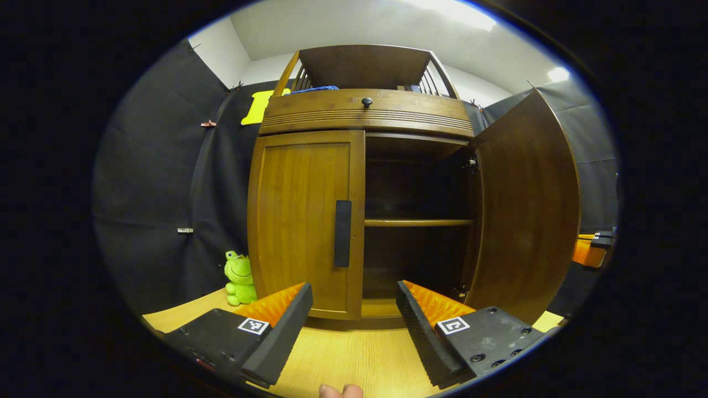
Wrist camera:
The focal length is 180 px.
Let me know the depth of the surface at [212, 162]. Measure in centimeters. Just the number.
77.0
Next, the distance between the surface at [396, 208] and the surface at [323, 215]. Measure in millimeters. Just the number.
432
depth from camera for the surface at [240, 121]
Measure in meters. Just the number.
0.808
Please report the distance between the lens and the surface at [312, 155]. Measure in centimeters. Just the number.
37.6
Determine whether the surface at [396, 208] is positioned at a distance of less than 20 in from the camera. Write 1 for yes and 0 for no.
0
